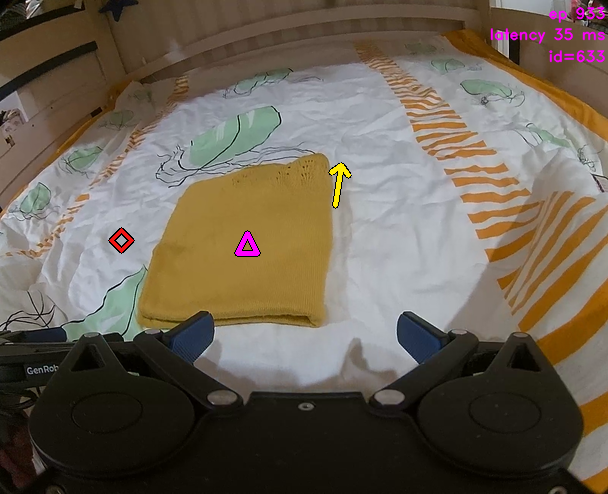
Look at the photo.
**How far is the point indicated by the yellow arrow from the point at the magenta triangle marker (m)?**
0.174

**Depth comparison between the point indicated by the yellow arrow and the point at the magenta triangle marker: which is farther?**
point indicated by the yellow arrow

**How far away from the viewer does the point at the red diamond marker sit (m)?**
0.349

